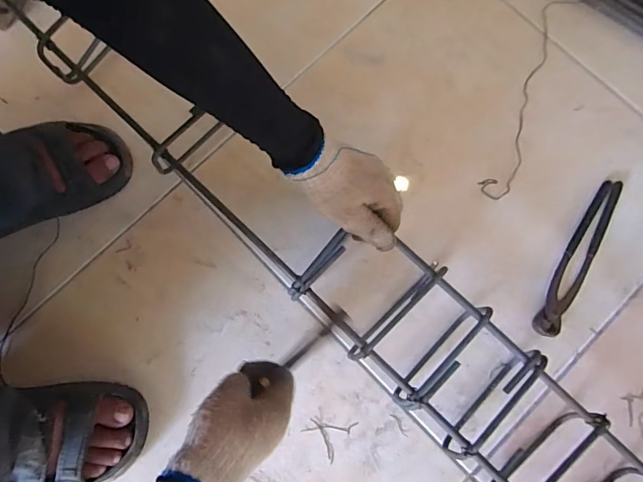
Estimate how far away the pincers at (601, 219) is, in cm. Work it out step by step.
Edges: (613, 180), (541, 335)
Physical size ≈ 21.4 cm
Apparent size = √((613 − 541)² + (335 − 180)²) = 171 px
Focal length ≈ 420 px
Distance = focal length × physical size / apparent size = 420 × 21.4 / 171 = 52.6 cm
